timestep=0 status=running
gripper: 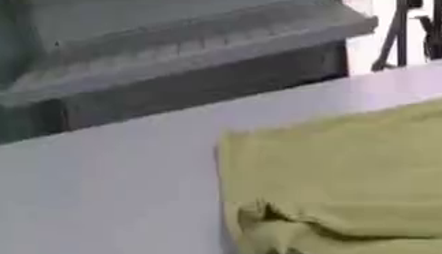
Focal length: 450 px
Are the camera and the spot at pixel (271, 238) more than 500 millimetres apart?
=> no
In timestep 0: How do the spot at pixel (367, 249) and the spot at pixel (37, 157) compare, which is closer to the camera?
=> the spot at pixel (367, 249)
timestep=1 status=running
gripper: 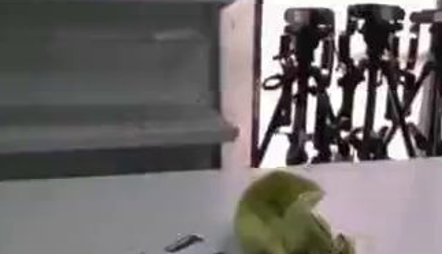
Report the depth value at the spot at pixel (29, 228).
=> roughly 483 millimetres
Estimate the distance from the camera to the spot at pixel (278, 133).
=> roughly 1563 millimetres
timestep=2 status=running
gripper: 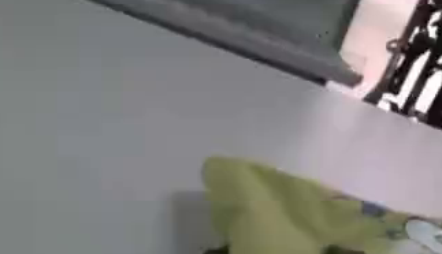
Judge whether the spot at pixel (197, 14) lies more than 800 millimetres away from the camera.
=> yes
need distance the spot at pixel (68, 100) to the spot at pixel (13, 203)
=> roughly 125 millimetres
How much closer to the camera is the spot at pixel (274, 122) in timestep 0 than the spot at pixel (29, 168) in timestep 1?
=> 946 millimetres
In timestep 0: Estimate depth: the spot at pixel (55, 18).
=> roughly 1355 millimetres
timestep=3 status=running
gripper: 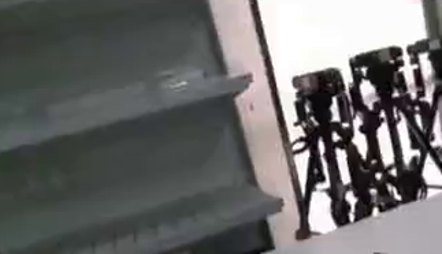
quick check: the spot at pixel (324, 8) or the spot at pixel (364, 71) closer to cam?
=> the spot at pixel (364, 71)
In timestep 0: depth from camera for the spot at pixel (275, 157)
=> roughly 404 millimetres
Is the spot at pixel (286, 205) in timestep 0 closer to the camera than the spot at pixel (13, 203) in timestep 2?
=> no
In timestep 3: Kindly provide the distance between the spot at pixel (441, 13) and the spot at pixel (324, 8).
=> roughly 584 millimetres
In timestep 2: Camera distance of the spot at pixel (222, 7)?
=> roughly 1295 millimetres
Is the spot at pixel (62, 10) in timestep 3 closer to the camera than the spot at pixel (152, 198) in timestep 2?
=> no
